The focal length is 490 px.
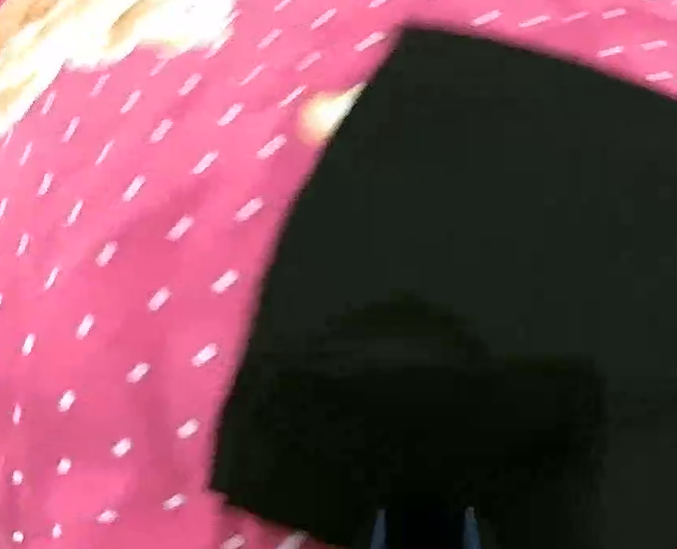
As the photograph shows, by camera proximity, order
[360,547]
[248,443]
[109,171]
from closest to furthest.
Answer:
[360,547] < [248,443] < [109,171]

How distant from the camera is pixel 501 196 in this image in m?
0.123

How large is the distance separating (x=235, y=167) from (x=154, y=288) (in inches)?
1.53

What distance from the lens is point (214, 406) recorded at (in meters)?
0.113

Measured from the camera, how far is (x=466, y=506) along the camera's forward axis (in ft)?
0.325

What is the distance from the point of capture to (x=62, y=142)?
0.452ft

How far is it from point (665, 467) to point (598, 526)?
0.023 meters

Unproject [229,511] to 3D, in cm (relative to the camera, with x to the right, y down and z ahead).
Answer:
(-2.8, 5.4, 10.5)

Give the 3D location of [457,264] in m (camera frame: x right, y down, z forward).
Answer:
(0.029, -0.003, 0.118)

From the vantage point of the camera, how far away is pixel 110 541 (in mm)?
105

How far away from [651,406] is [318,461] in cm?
8.3

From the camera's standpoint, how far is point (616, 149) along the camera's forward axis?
0.409ft

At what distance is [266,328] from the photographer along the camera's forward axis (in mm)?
118

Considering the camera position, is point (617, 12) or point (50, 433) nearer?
point (50, 433)

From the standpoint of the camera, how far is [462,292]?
11.5 centimetres

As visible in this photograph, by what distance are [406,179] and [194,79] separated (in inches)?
3.05

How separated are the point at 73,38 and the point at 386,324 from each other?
17.2cm

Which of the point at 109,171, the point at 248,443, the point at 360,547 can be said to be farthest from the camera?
the point at 109,171

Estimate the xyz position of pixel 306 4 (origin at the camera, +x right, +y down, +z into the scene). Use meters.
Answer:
(-0.015, -0.096, 0.154)

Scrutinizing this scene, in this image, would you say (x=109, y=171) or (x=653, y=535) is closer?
(x=653, y=535)

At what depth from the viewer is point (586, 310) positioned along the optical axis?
0.110m

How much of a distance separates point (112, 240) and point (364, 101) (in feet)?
0.259

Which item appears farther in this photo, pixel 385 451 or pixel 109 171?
pixel 109 171
